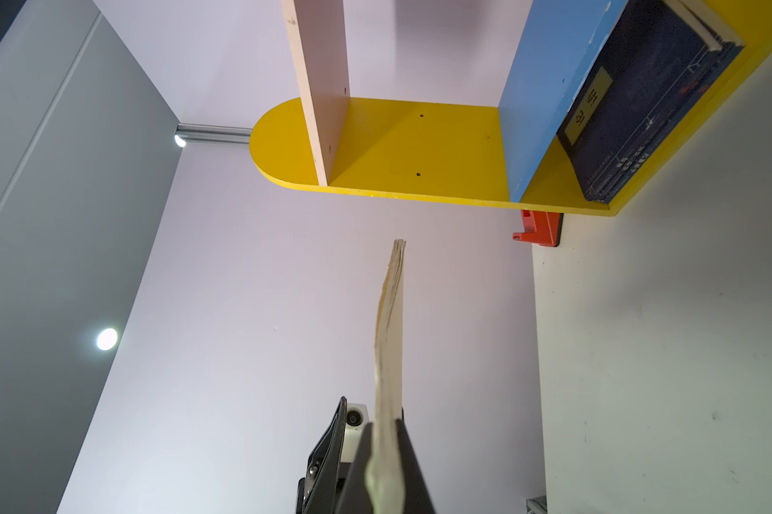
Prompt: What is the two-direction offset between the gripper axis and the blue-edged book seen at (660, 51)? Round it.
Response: To center the blue-edged book seen at (660, 51) on the tool axis, the gripper moves 27 cm to the right and 13 cm up.

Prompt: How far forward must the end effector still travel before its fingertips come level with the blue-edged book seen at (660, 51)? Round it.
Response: Looks like 30 cm.

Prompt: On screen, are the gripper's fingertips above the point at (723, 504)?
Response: Yes.

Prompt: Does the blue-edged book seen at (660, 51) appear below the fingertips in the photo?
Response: No.

